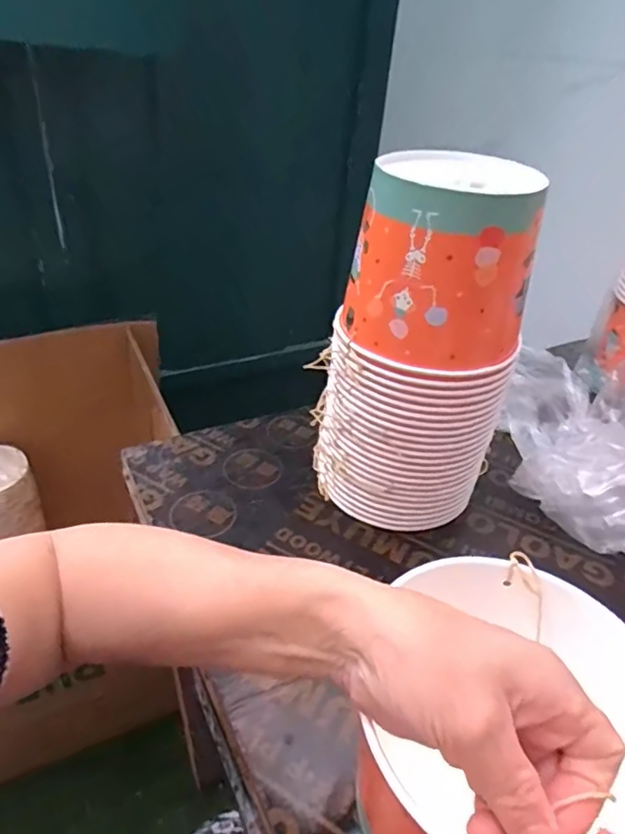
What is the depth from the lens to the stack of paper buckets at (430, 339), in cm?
49.8
